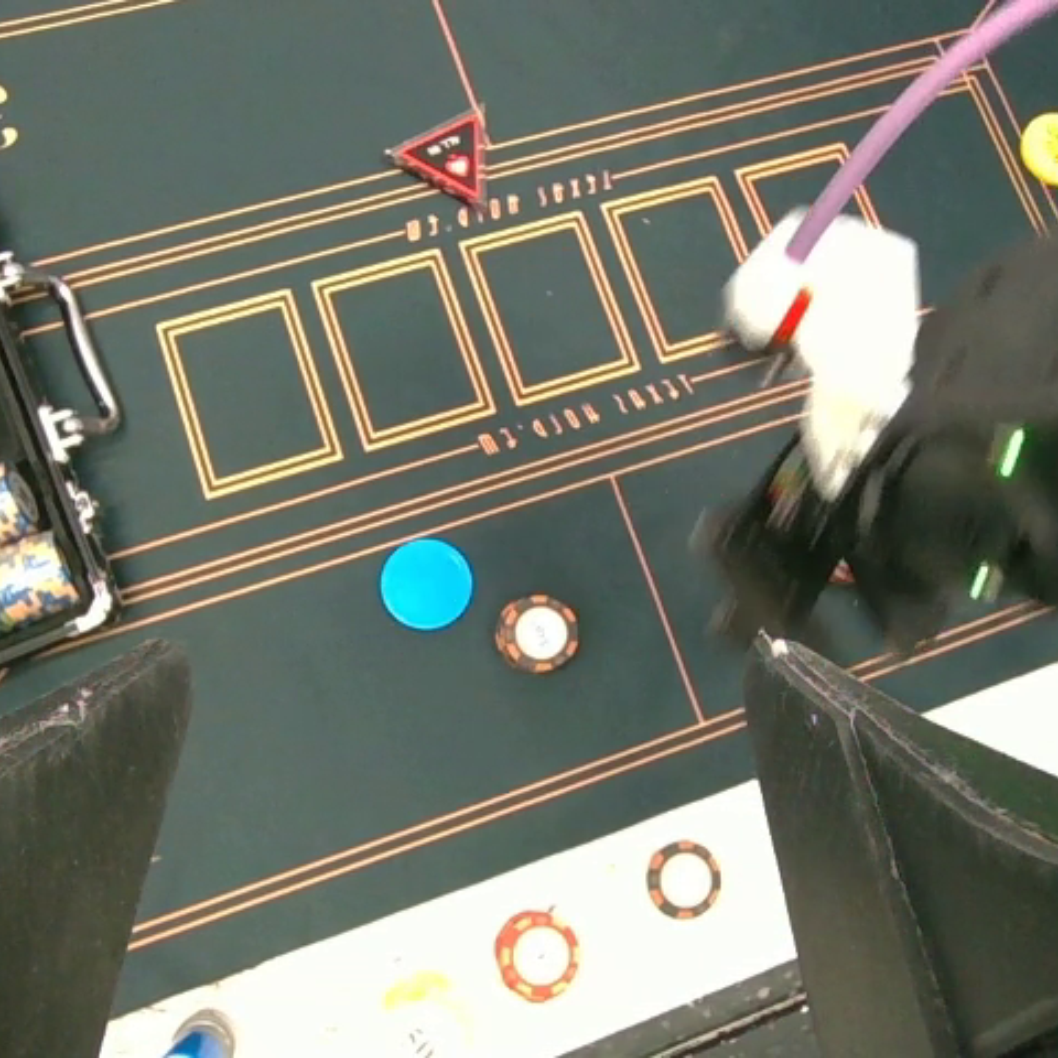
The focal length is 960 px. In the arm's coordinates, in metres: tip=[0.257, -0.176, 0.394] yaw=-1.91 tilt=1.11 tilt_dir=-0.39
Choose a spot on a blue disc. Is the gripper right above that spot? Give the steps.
Blue disc: pixel (428, 583)
Where the gripper would land: (428, 736)
Error right in the picture: about -0.002 m
Error up in the picture: about 0.083 m
Picture right, in the arm's axes = (cos(yaw), sin(yaw)) = (cos(-1.91), sin(-1.91)) = (-0.333, -0.943)
Picture up, in the arm's axes = (-sin(yaw), cos(yaw)) = (0.943, -0.333)
Move = error right * picture right + error up * picture up = -0.002 * (-0.333, -0.943) + 0.083 * (0.943, -0.333) = (0.079, -0.026) m
Goal = tip + move = (0.257, -0.176) + (0.079, -0.026) = (0.336, -0.202) m
Length of the move = sqrt(0.079^2 + (-0.026)^2) = 0.083 m
Lined up (within 0.02 m)? 0.083 >= 0.02, so no
